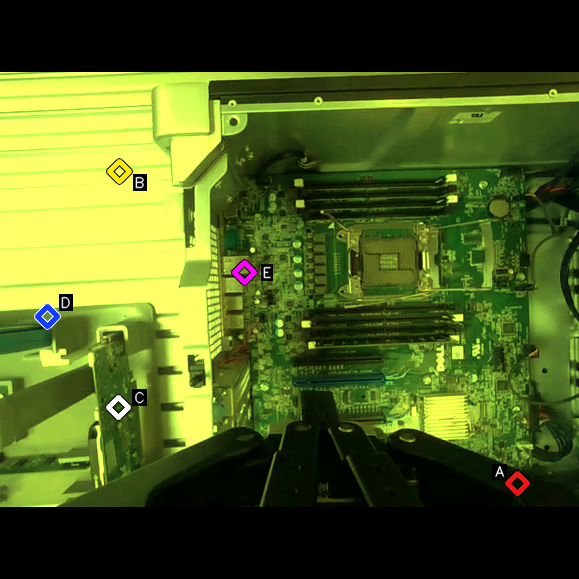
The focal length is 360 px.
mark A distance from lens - 8 cm
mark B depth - 37 cm
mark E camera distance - 33 cm
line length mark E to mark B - 18 cm
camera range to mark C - 32 cm
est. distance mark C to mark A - 32 cm
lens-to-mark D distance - 37 cm
